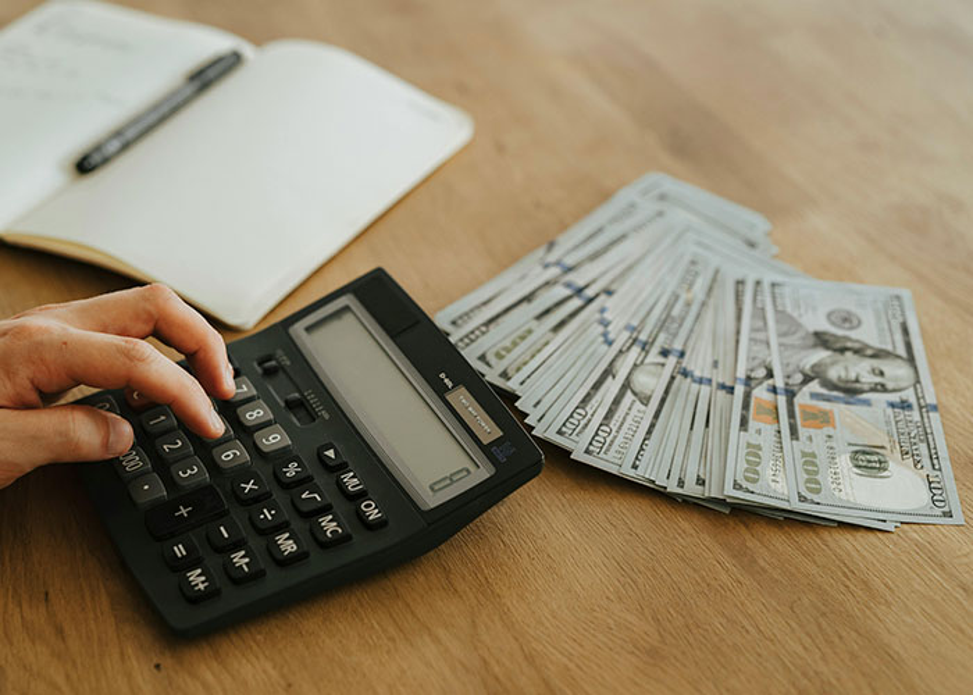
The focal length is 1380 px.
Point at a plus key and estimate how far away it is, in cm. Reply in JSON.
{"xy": [185, 513], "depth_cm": 52.1}
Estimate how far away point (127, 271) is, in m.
0.617
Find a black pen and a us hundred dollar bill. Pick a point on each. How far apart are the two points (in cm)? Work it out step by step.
Black pen: at (157, 111), depth: about 70.0 cm
Us hundred dollar bill: at (858, 405), depth: about 59.8 cm
Offset across the image: about 35.8 cm
Depth offset = 70.0 - 59.8 = 10.2 cm
Distance = sqrt(offset across the image^2 + depth offset^2) = sqrt(35.8^2 + 10.2^2) = 37.2 cm
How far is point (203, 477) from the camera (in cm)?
53.1
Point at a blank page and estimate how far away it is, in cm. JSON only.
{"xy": [260, 178], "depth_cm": 66.0}
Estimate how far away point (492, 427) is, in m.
0.545
